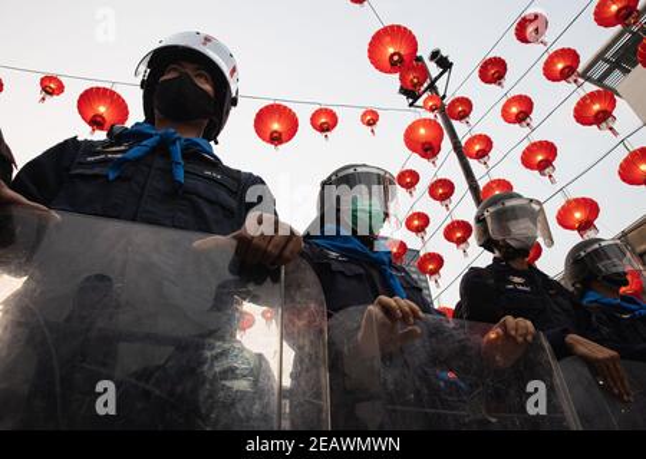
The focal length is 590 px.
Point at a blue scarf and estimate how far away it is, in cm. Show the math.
Location: (152, 144)
Edges: (112, 162), (211, 147)
Size in the image = √((211 − 112)² + (162 − 147)²) = 100 px
Physical size ≈ 22.4 cm
Depth = focal length × physical size ÷ size in the image = 590 × 22.4 ÷ 100 = 132.2 cm
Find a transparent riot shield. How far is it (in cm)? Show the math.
Location: (441, 376)
Edges: (329, 359), (567, 396)
Size in the image = √((567 − 329)² + (396 − 359)²) = 241 px
Physical size ≈ 46.5 cm
Depth = focal length × physical size ÷ size in the image = 590 × 46.5 ÷ 241 = 113.8 cm
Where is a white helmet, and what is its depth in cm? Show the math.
Location: (203, 55)
Edges: (150, 52), (237, 93)
Size in the image = √((237 − 150)² + (93 − 52)²) = 96 px
Physical size ≈ 27.8 cm
Depth = focal length × physical size ÷ size in the image = 590 × 27.8 ÷ 96 = 170.9 cm
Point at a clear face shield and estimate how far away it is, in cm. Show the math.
Location: (359, 201)
Edges: (320, 208), (395, 194)
Size in the image = √((395 − 320)² + (208 − 194)²) = 76 px
Physical size ≈ 24.3 cm
Depth = focal length × physical size ÷ size in the image = 590 × 24.3 ÷ 76 = 188.6 cm
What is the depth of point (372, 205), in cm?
185.1
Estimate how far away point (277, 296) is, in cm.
103.5
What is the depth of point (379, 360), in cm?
108.8
